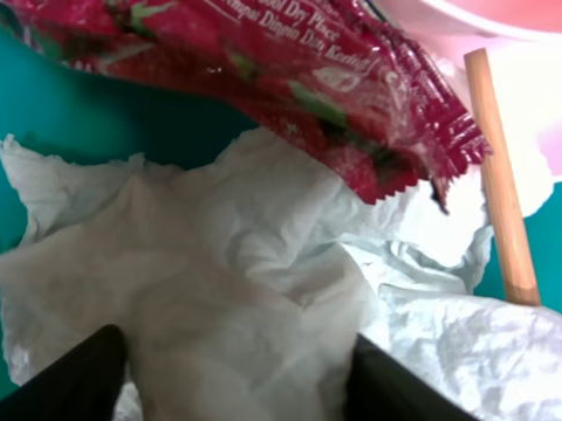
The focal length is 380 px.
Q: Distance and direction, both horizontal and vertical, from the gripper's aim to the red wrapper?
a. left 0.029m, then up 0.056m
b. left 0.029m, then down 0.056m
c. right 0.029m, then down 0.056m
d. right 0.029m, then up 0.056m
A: d.
